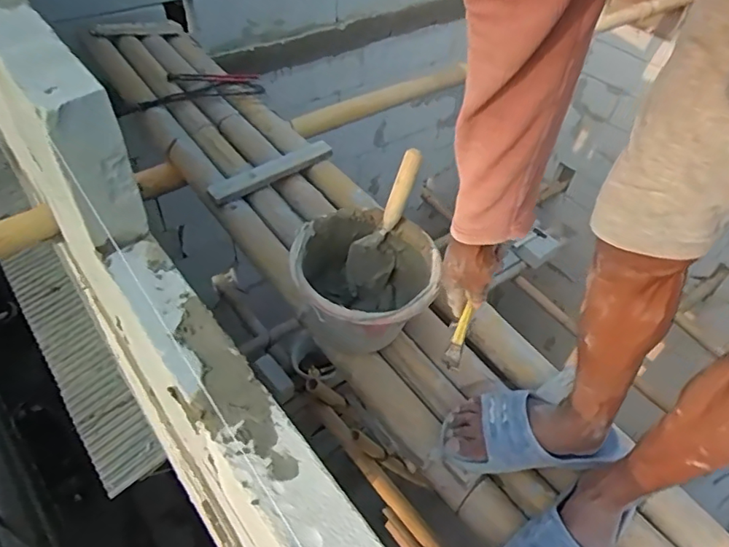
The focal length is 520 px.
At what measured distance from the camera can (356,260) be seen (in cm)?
94.8

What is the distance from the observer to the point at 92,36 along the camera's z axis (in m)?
1.341

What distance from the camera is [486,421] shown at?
757 millimetres

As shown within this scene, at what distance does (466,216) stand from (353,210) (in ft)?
1.315

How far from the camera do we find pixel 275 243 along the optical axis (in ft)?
3.564

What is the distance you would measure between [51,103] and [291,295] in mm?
545

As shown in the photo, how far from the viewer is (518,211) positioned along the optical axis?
0.516 metres

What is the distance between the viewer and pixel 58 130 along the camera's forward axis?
20.46 inches

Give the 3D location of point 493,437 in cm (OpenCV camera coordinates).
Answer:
(18.4, 23.3, 74.3)

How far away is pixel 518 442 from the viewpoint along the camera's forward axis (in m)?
0.729

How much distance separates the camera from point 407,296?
36.06 inches

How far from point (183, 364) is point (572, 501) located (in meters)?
0.536

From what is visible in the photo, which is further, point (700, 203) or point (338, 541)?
point (338, 541)

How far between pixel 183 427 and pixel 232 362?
289 millimetres

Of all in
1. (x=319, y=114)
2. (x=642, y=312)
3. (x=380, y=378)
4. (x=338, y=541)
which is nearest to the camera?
(x=338, y=541)

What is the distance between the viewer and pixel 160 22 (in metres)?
1.515

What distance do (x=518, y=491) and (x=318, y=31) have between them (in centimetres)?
175.8

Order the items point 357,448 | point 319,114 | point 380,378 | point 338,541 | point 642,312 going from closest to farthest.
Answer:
point 338,541 → point 642,312 → point 380,378 → point 319,114 → point 357,448

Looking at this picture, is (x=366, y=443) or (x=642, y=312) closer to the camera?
(x=642, y=312)

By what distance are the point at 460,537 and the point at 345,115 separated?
1.682 m

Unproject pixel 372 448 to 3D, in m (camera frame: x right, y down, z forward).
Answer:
(0.031, 0.721, 2.143)

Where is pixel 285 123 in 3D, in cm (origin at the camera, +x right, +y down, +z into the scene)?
(-20.8, -39.4, 136.9)

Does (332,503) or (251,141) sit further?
(251,141)
